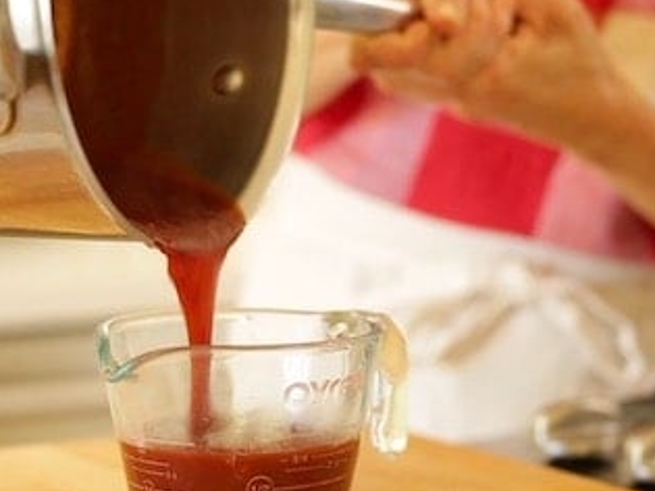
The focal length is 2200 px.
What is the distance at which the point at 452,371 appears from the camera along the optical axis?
1.49 meters

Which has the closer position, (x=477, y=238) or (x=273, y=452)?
(x=273, y=452)

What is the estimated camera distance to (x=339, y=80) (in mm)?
1385

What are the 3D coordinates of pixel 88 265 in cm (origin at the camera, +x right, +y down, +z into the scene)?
(-23, 2, 213)

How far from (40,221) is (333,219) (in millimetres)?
634

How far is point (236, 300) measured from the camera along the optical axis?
7.25 feet

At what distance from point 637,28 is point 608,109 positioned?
0.19 metres

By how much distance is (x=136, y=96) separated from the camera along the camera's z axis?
964 mm

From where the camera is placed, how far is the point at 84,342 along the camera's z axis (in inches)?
79.8

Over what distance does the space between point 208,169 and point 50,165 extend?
162 mm

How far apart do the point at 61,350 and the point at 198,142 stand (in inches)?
40.4

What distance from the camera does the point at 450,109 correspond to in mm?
1387

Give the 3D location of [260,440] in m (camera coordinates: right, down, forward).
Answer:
(-0.03, 0.08, 0.94)

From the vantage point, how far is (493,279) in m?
1.48

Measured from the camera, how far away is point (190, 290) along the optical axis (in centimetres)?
99

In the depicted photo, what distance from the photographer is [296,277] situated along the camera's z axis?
1574 millimetres

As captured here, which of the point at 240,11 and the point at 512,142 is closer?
the point at 240,11

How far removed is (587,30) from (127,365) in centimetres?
39

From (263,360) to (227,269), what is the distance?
133 centimetres

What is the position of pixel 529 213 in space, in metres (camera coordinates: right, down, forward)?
(0.13, -0.02, 1.46)

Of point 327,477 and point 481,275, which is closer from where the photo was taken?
point 327,477
